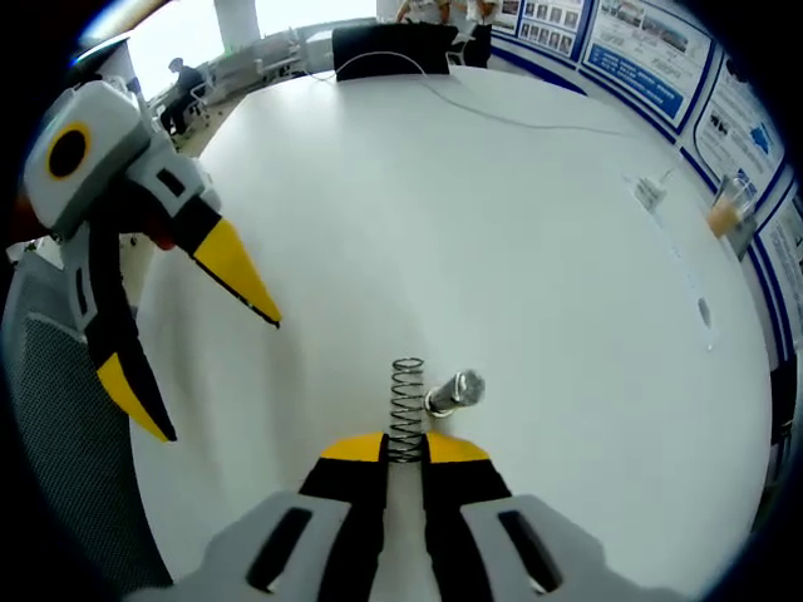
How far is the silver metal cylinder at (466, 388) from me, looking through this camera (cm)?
7.8
